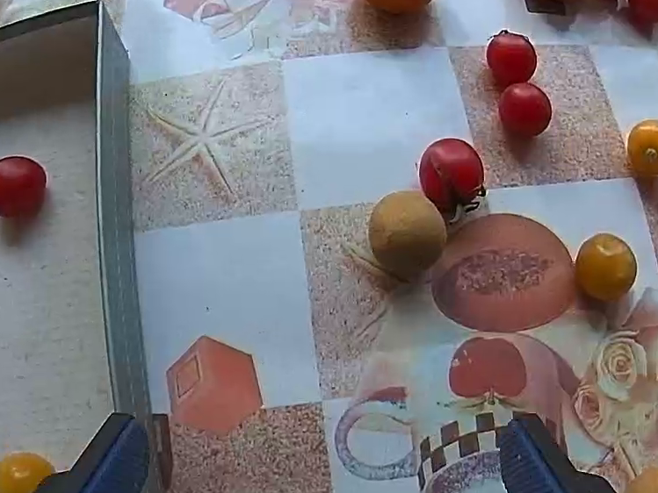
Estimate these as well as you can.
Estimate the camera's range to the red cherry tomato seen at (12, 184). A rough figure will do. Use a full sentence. The estimated depth of the red cherry tomato seen at (12, 184) from the camera is 17 centimetres.
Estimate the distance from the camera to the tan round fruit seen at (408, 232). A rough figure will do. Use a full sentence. The range from the camera to the tan round fruit seen at (408, 232) is 16 centimetres.
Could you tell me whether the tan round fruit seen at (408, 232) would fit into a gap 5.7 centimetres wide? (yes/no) Yes
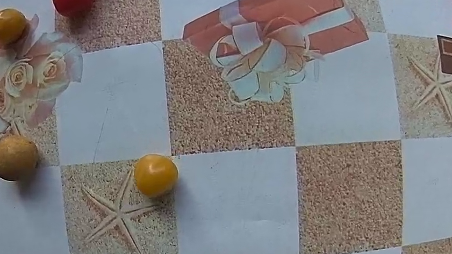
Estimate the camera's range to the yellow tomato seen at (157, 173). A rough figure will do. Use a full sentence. The estimated depth of the yellow tomato seen at (157, 173) from the camera is 17 centimetres.
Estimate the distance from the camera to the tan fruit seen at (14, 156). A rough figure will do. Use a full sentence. The range from the camera to the tan fruit seen at (14, 156) is 17 centimetres.
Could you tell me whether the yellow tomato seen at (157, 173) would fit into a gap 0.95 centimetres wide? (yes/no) No
